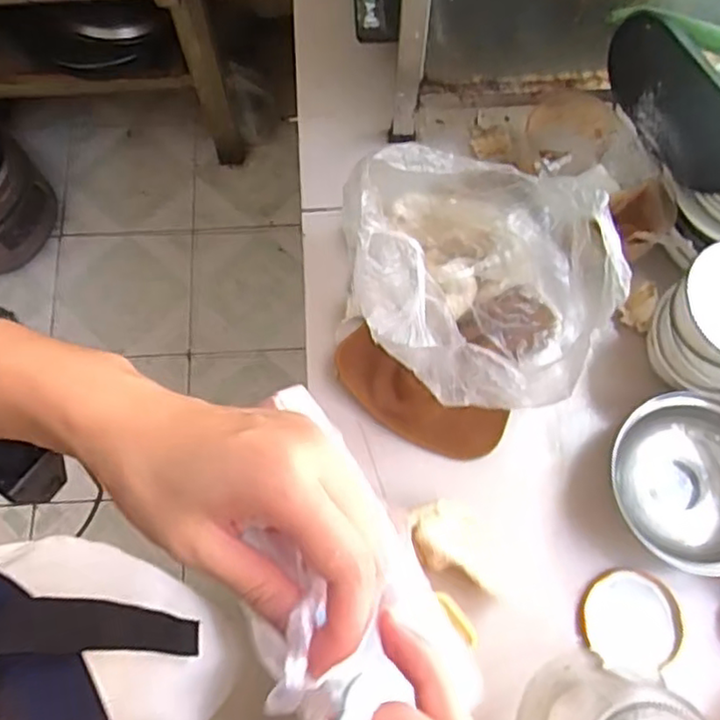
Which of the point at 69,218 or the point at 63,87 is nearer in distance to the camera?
the point at 63,87

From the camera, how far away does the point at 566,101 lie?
0.620 m

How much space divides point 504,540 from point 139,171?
1201 mm

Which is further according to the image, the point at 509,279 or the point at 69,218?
the point at 69,218

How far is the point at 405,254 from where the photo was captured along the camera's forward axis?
1.662ft

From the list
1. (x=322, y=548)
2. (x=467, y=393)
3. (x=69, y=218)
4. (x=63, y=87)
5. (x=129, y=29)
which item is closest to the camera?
(x=322, y=548)

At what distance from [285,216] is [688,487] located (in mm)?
1032

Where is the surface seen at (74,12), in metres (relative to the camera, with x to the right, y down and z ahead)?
(-0.471, -0.574, 1.090)

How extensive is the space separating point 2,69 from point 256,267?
57.3cm

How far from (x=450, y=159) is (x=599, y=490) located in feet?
1.041

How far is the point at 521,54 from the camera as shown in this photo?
62.8 cm

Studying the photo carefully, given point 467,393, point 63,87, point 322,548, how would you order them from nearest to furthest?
point 322,548
point 467,393
point 63,87

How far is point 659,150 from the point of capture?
584 millimetres

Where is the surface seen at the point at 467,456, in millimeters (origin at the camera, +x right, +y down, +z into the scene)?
(99, 89, 607)

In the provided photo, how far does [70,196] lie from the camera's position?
4.643 ft

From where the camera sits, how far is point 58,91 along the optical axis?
1236 millimetres

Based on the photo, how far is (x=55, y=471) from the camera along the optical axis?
336 mm

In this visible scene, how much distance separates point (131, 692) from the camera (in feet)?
1.519

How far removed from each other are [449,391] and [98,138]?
1.270 m

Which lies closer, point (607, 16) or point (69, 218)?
point (607, 16)

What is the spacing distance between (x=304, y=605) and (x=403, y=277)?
30.6 cm

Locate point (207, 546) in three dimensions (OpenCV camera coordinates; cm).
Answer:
(-5.8, 7.1, 25.2)

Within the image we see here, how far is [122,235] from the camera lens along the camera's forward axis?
1413 millimetres
